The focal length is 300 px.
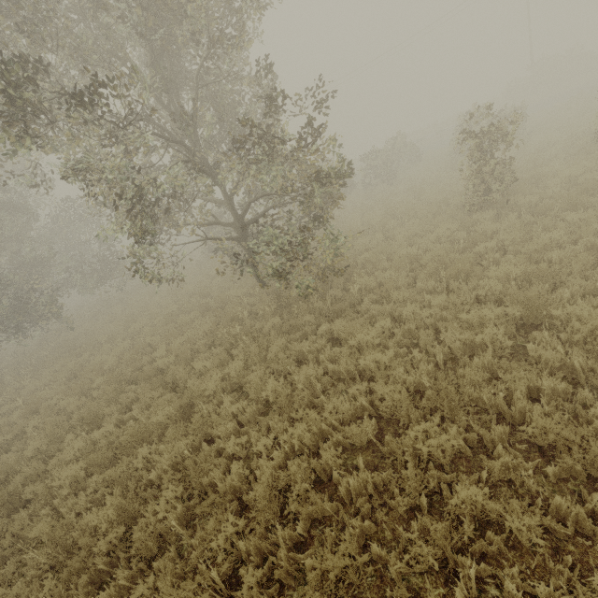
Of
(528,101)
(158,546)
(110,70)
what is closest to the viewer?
(158,546)

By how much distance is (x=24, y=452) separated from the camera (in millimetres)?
7523

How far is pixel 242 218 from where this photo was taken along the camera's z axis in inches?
410

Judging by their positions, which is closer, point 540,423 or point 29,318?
point 540,423

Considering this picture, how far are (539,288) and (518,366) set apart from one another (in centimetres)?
220

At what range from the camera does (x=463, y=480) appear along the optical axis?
3625mm

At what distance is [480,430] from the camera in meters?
4.14

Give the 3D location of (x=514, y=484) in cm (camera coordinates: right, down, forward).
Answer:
(253, 217, 351)

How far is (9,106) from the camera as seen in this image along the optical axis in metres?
4.94

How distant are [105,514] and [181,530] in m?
1.41

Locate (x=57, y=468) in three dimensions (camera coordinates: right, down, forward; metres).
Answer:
(-5.41, 3.80, 6.70)

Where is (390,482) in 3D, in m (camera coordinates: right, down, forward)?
(1.24, 2.49, 4.05)

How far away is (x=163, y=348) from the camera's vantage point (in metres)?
10.0

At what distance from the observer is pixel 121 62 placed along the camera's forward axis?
26.0 ft

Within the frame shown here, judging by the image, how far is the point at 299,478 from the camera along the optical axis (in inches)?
164

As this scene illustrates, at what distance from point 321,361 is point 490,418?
10.5ft

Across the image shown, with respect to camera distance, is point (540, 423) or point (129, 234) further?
point (129, 234)

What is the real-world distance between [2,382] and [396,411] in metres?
17.4

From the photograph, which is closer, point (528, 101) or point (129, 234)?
point (129, 234)

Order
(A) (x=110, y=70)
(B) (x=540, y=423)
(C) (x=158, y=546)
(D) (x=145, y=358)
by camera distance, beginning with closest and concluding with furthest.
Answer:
(B) (x=540, y=423), (C) (x=158, y=546), (A) (x=110, y=70), (D) (x=145, y=358)

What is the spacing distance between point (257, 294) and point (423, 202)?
29.6 ft

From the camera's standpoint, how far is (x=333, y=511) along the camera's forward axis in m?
3.99
